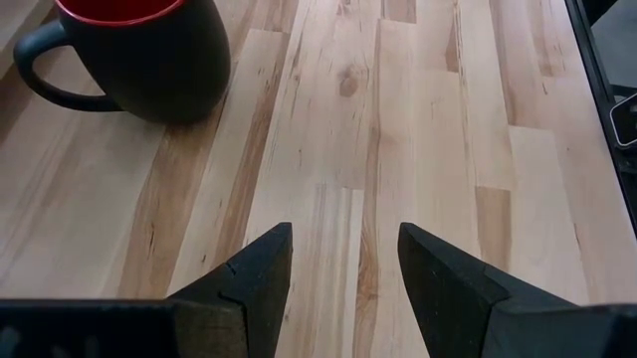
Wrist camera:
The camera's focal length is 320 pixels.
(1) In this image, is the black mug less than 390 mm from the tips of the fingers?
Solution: yes
